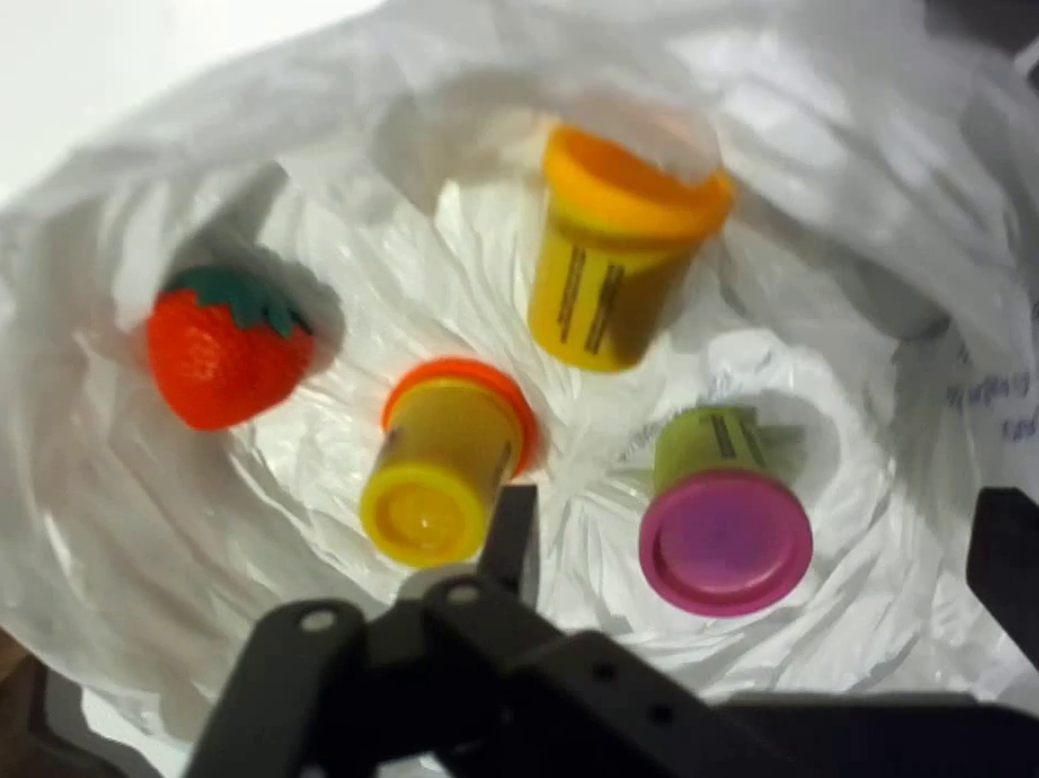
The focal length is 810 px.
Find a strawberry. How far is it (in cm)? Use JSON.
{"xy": [226, 361], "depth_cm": 23.0}
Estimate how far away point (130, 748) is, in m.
0.380
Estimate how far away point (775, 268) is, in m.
0.238
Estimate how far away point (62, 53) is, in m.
0.228
